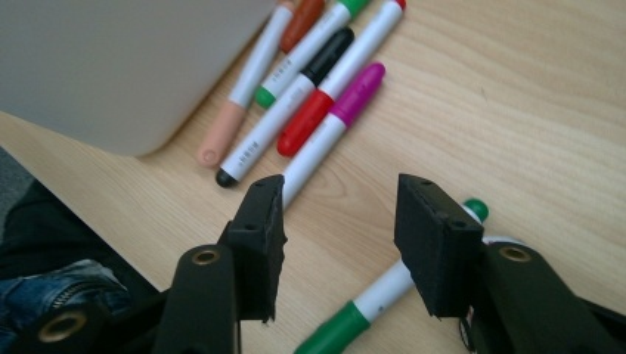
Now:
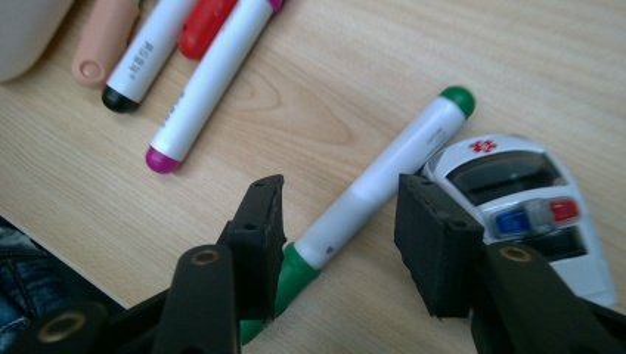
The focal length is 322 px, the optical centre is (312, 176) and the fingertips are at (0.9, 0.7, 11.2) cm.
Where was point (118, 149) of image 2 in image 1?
[218, 213]
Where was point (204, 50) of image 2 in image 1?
[295, 151]
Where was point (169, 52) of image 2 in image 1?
[265, 148]
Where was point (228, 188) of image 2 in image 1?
[301, 253]
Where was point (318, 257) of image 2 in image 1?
[371, 313]
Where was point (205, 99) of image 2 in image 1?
[294, 187]
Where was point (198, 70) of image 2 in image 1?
[290, 163]
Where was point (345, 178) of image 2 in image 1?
[392, 255]
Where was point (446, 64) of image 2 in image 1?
[468, 179]
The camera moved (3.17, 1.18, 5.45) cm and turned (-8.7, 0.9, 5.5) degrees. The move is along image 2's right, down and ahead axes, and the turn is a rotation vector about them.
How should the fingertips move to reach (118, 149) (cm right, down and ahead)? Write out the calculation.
In image 1: (218, 213)
Lens distortion: small
With the camera's turn undone = (218, 213) rotated by (8.7, -0.9, -5.5) degrees = (215, 173)
Shift in x = 215 - 118 = 97 px
Pixels from centre = 215 - 312 = -97 px
Depth = (focal length * move right - pixels from centre * move ahead) / shift = (322 * 3.17 - (-97) * 5.45) / 97 = (1020.74 - (-528.65)) / 97 = 1549.39 / 97 = 16.0 cm
Right of the camera = (x - centre x) * depth / focal length = (118 - 312) * 16.0 / 322 = -9.6 cm
Down from the camera = (y - centre y) * depth / focal length = (149 - 176) * 16.0 / 322 = -1.3 cm
From the fingertips = (right, down, depth) - fingertips = (-9.6, -1.3, 16.0) - (0.9, 0.7, 11.2) = (-10.5, -2.0, 4.8) cm
Between the fingers? no
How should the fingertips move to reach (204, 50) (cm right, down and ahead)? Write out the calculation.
In image 1: (295, 151)
Lens distortion: small
With the camera's turn undone = (295, 151) rotated by (8.7, -0.9, -5.5) degrees = (285, 103)
Shift in x = 285 - 204 = 81 px
Pixels from centre = 285 - 312 = -27 px
Depth = (focal length * move right - pixels from centre * move ahead) / shift = (322 * 3.17 - (-27) * 5.45) / 81 = (1020.74 - (-147.15)) / 81 = 1167.89 / 81 = 14.4 cm
Right of the camera = (x - centre x) * depth / focal length = (204 - 312) * 14.4 / 322 = -4.8 cm
Down from the camera = (y - centre y) * depth / focal length = (50 - 176) * 14.4 / 322 = -5.6 cm
From the fingertips = (right, down, depth) - fingertips = (-4.8, -5.6, 14.4) - (0.9, 0.7, 11.2) = (-5.7, -6.3, 3.2) cm
Between the fingers? no
